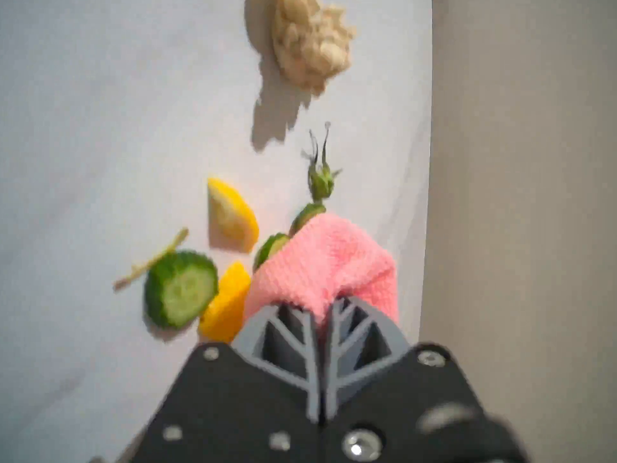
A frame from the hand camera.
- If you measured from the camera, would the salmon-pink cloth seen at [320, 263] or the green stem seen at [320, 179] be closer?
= salmon-pink cloth
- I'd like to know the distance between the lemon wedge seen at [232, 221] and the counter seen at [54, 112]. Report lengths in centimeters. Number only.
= 6.8
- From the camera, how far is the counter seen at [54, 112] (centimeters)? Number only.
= 6.4
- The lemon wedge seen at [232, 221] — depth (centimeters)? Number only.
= 12.0
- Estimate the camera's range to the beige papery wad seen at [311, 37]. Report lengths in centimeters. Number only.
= 13.1
